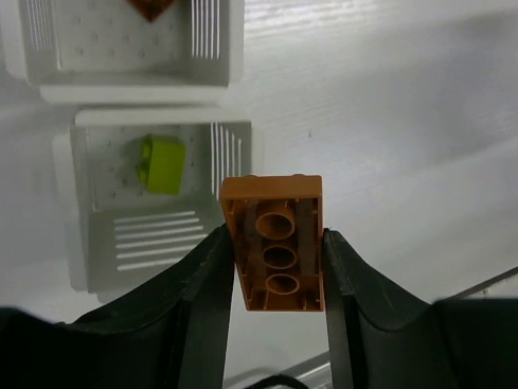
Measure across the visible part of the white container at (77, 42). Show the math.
Actual size ≈ 8.6 cm
Opposite edges: (0, 18), (243, 18)
Size in pixels = 243 - 0 = 243 px
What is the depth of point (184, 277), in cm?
9.8
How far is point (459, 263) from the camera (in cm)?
42.6
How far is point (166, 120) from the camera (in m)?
0.171
